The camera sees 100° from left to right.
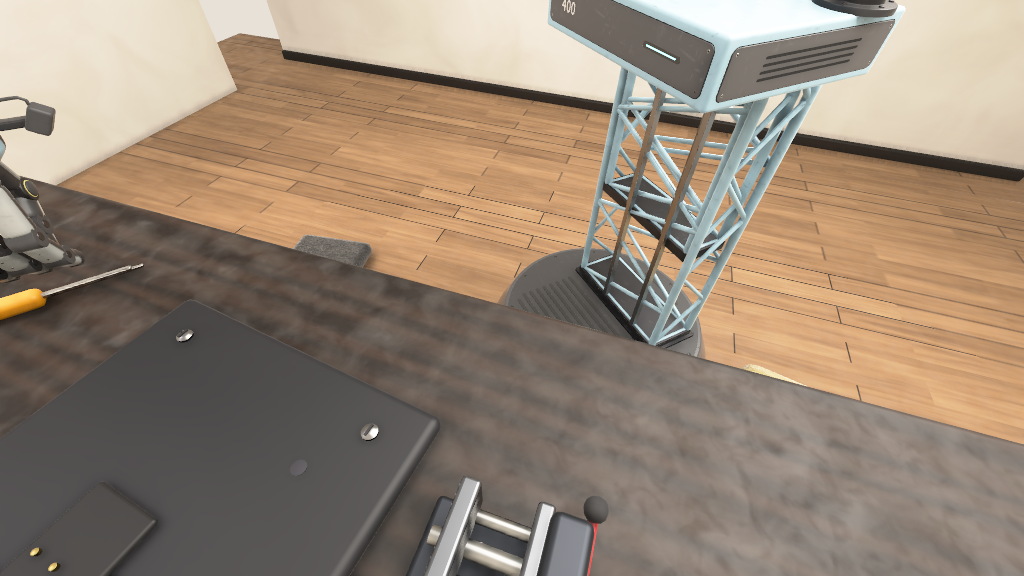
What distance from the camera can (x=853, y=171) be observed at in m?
2.298

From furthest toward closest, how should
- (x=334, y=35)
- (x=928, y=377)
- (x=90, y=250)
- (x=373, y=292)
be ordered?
(x=334, y=35), (x=928, y=377), (x=90, y=250), (x=373, y=292)

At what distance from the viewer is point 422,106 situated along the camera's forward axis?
269.3 cm

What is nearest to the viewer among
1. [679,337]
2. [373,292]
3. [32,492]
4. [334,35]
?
[32,492]

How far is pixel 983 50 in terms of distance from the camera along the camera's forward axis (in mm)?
1978

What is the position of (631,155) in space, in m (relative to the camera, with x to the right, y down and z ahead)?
(0.655, -0.727, 2.350)

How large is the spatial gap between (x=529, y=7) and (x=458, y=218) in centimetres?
142.4

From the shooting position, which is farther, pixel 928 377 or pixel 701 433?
pixel 928 377

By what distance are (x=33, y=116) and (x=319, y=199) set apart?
5.441 ft

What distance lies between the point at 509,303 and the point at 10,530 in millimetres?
939

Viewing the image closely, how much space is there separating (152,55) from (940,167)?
4276mm

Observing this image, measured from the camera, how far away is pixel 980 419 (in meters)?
1.320

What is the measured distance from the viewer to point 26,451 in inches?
16.86

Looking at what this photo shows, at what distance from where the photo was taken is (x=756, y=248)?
6.048ft

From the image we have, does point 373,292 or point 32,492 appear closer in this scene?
point 32,492

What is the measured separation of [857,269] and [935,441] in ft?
5.295

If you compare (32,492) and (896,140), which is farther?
(896,140)

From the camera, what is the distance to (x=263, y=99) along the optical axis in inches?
106.32

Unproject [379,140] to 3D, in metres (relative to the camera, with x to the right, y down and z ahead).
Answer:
(-0.739, -0.822, 2.388)

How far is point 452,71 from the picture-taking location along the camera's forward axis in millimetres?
2845

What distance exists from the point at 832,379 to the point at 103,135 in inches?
132.41

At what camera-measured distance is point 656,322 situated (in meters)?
1.131

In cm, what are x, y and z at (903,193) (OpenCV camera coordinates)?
(197.8, -47.8, 216.5)
